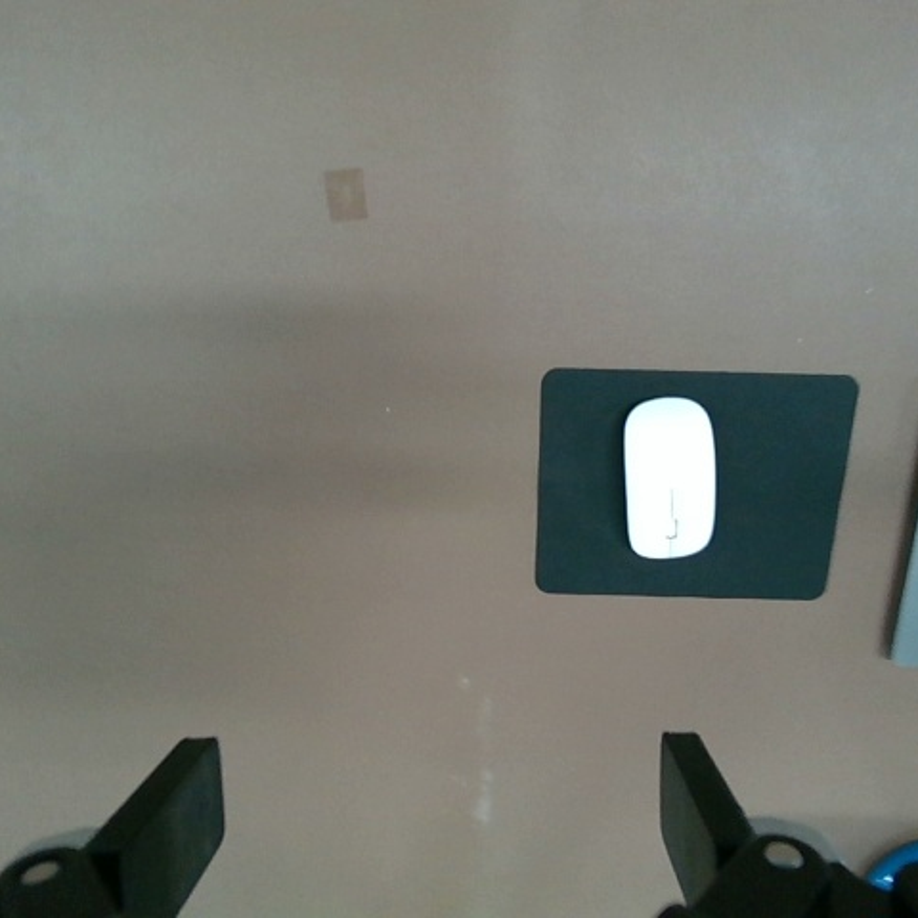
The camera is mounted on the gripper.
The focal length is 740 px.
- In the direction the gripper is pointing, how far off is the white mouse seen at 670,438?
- 32.0 cm.
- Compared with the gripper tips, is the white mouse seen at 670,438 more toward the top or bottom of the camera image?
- Top.
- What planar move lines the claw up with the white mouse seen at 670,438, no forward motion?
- 12.5 cm to the right, 5.3 cm up.
